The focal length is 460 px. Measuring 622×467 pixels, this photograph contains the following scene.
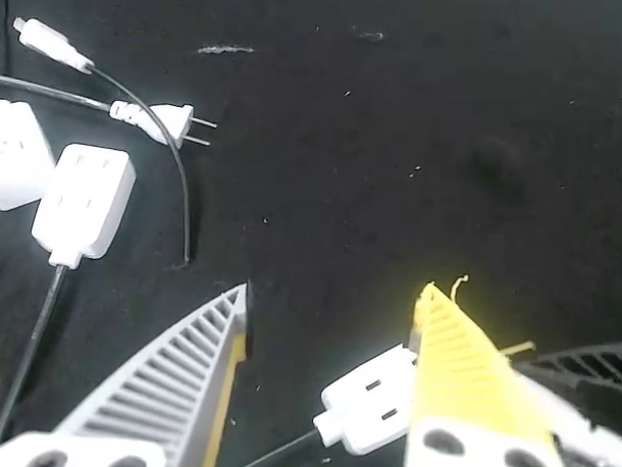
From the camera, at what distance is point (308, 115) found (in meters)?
0.261

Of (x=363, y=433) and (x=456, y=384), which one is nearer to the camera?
(x=456, y=384)

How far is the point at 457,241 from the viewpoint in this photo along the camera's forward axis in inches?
9.32

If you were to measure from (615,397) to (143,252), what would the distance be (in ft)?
0.598

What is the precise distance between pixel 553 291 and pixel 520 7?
212 mm

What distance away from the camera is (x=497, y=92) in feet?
0.940

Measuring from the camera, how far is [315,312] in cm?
21.1

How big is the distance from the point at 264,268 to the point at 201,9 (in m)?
0.179

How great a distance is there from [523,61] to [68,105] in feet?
0.902

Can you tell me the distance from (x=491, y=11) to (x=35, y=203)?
1.011 feet

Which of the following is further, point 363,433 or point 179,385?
point 363,433

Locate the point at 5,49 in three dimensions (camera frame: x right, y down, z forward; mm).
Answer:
(-173, -104, 256)

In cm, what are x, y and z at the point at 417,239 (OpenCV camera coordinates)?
(5.3, 0.3, 23.5)

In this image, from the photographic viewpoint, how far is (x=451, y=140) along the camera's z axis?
0.871 feet

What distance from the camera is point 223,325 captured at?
0.106m

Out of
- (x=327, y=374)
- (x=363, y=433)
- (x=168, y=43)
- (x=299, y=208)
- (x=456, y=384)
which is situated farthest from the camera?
(x=168, y=43)

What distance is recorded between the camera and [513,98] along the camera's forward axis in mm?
286

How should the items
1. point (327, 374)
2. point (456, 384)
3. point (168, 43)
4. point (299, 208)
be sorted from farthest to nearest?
1. point (168, 43)
2. point (299, 208)
3. point (327, 374)
4. point (456, 384)

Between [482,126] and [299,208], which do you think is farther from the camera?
[482,126]

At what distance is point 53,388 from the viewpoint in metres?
0.184

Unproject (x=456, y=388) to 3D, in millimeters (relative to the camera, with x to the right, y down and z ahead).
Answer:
(25, 27, 83)

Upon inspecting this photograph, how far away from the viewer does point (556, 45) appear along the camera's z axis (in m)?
0.314

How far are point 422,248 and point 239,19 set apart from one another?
182 mm
